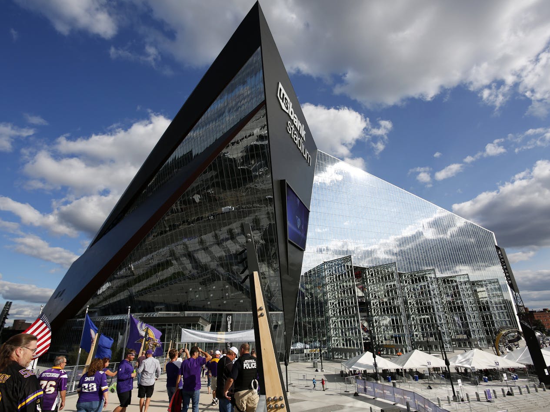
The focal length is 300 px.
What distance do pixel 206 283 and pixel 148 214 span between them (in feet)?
38.0

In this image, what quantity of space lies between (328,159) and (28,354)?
57492mm

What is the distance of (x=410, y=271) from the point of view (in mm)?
67346

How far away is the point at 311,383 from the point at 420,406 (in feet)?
42.4

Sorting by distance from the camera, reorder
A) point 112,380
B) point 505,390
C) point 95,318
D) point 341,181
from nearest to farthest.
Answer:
point 112,380, point 505,390, point 95,318, point 341,181

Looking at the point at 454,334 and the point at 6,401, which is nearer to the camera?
the point at 6,401

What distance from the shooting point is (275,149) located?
31.6 metres

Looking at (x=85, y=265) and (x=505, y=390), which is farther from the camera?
(x=85, y=265)

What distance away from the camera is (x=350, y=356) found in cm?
4362

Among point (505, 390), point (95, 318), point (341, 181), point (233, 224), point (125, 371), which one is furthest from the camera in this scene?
point (341, 181)

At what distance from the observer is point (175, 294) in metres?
37.9

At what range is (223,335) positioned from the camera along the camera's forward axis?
52.5ft

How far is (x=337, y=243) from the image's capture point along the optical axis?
5379cm

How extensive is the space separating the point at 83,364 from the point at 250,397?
37653mm

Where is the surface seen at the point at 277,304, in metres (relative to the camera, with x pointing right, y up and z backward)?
(0.26, -11.76, -36.13)

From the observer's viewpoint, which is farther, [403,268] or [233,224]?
[403,268]

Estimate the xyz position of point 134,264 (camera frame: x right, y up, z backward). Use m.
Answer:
(-17.99, -7.47, -38.46)

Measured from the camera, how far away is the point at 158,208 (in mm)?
36145

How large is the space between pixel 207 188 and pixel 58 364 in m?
28.0

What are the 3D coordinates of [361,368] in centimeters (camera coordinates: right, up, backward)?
(719, -1344, -2495)

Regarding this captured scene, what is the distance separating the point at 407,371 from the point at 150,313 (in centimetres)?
3086

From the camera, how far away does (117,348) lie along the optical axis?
32746mm

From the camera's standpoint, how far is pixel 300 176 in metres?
39.7
